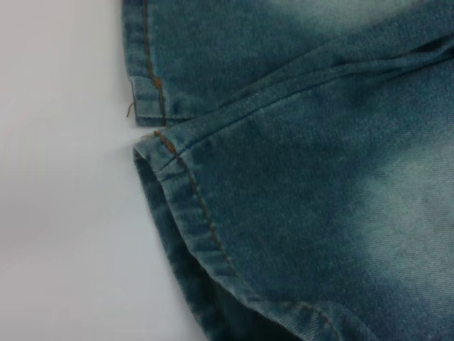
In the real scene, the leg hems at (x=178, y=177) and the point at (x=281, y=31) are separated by 9.2cm, point to point.
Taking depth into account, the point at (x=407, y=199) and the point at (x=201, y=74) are 11.6cm apart.
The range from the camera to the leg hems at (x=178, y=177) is 20.0cm.
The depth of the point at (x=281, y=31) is 22.1cm.
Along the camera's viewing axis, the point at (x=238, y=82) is 21.7cm out.
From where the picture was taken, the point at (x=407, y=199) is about 20.2cm away.
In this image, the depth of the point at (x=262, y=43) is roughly 22.0cm.
